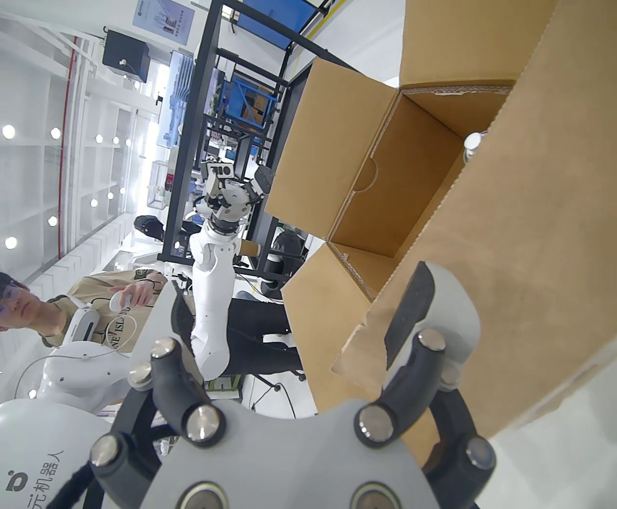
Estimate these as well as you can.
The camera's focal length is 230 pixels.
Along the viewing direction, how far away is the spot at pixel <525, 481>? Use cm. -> It's about 22.7 centimeters away.
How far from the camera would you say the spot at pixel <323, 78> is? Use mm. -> It's 310 millimeters away.
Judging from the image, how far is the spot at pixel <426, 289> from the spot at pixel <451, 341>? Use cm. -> roughly 1.9 centimeters
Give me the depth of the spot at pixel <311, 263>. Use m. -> About 0.391 meters from the camera.
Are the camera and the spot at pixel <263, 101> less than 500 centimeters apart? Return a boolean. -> True
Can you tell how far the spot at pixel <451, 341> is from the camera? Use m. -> 0.077 meters or so.
